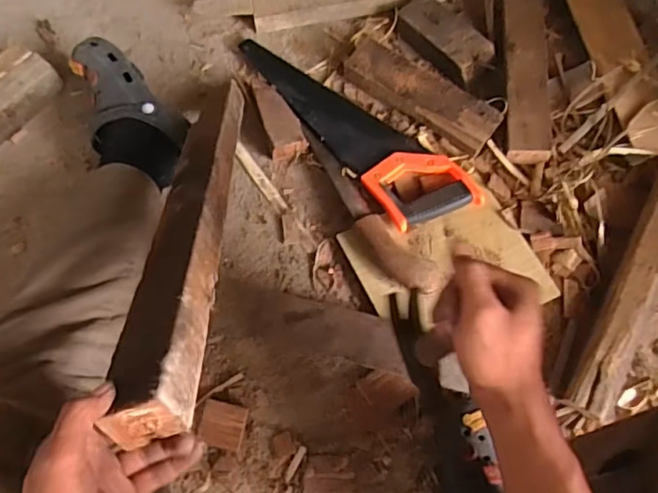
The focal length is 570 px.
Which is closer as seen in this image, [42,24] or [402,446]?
[402,446]

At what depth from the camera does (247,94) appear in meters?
0.830

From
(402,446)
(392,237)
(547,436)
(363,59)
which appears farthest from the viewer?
(363,59)

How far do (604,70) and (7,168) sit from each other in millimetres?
912

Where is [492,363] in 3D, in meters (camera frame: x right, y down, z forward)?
(0.109, 0.078, 0.386)

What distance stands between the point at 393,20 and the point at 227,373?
59.7cm

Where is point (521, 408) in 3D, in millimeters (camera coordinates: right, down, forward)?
(126, 106, 380)

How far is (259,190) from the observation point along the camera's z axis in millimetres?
823

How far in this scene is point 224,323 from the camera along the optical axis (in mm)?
754

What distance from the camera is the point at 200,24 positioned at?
91.3 cm

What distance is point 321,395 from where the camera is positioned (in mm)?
716

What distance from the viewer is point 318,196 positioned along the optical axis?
813 millimetres

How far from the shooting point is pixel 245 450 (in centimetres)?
70.4

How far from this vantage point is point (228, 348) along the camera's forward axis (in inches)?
29.41

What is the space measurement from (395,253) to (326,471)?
282 mm

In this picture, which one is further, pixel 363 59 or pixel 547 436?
pixel 363 59

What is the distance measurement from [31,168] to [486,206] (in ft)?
2.175

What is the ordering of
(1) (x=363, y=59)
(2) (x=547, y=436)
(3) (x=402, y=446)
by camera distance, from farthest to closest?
1. (1) (x=363, y=59)
2. (3) (x=402, y=446)
3. (2) (x=547, y=436)

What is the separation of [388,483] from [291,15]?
0.702m

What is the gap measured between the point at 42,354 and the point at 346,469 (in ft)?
1.287

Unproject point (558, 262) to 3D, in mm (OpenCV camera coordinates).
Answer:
(307, 21, 779)

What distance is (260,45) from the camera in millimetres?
902

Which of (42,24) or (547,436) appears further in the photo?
(42,24)
